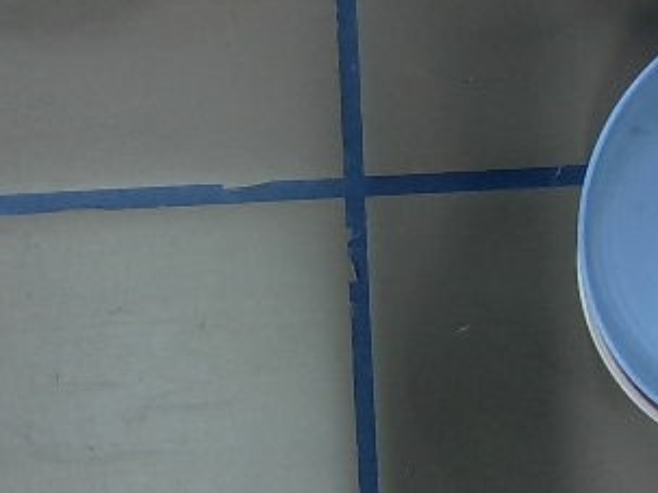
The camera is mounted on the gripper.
What's the depth of the spot at pixel (567, 255) in this frame?

Around 19.9 inches.

Any idea how far the spot at pixel (109, 300) is from the spot at pixel (543, 372)?

Around 8.8 inches.

What's the camera depth reading for the spot at pixel (543, 372)?

Around 20.1 inches.

depth from camera for the spot at pixel (333, 42)

Around 19.5 inches.

